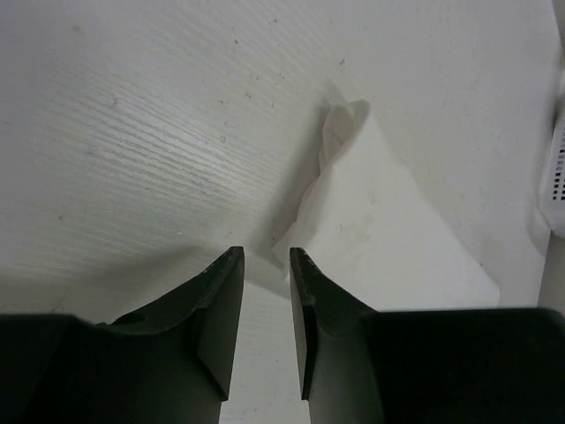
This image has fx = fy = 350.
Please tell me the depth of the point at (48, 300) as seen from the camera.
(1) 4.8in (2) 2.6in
(1)
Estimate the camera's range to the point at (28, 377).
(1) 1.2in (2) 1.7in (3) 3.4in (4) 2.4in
(1)
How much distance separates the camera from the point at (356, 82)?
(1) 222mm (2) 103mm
(1)
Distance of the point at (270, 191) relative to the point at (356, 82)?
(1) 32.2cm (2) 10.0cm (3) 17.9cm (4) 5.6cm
(2)
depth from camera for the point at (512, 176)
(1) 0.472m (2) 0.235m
(1)
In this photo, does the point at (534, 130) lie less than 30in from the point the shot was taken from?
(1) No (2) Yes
(2)
